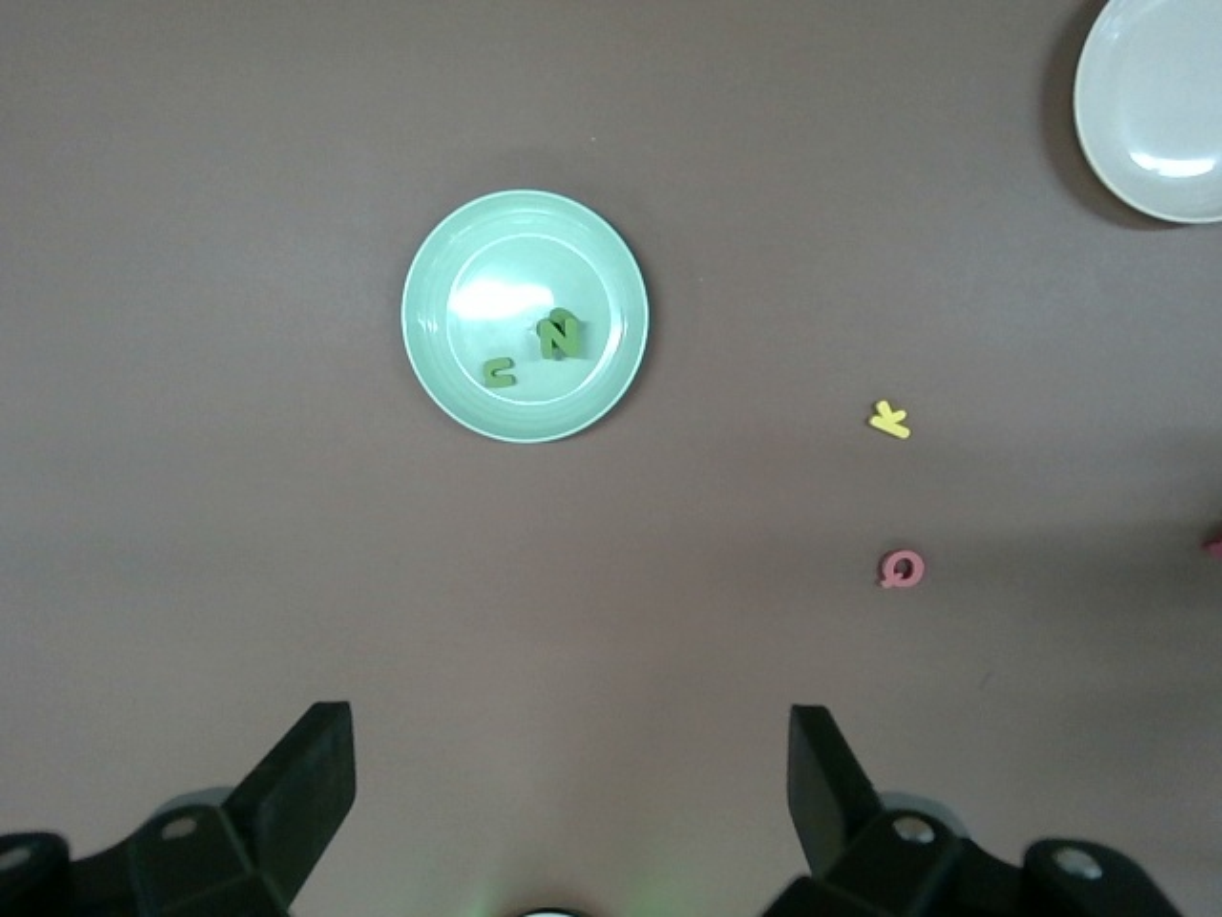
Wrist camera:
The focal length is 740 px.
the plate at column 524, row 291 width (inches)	8
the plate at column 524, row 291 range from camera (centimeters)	61
